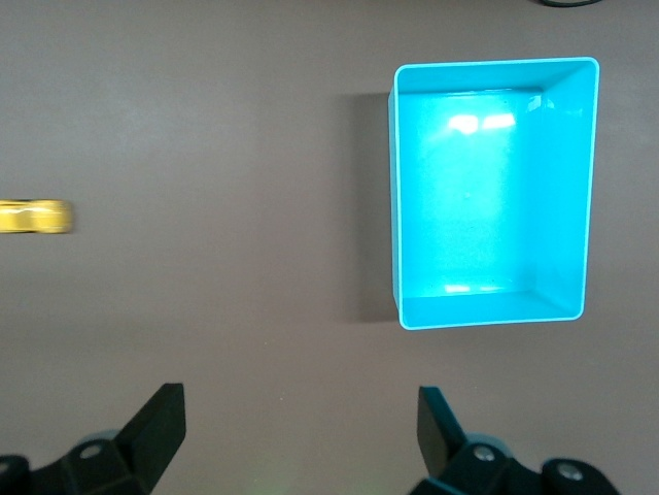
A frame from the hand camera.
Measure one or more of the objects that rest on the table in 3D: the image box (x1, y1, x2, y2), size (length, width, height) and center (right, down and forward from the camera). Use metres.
1. blue plastic bin: [389, 58, 599, 330], [0.331, 0.252, 0.093], [0.204, -0.068, 0.544] m

